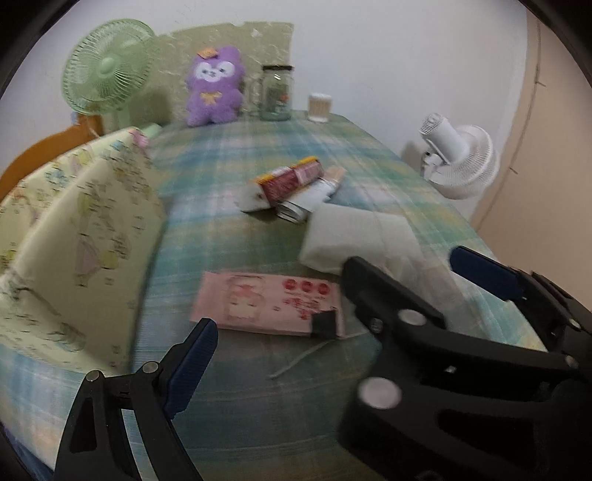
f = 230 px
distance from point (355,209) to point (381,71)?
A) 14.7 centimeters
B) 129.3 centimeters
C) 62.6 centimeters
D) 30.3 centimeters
C
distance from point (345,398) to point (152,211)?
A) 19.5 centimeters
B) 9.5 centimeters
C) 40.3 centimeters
A
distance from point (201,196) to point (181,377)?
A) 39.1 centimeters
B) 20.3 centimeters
B
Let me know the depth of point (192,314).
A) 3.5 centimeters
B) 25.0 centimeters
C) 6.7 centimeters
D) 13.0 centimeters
D
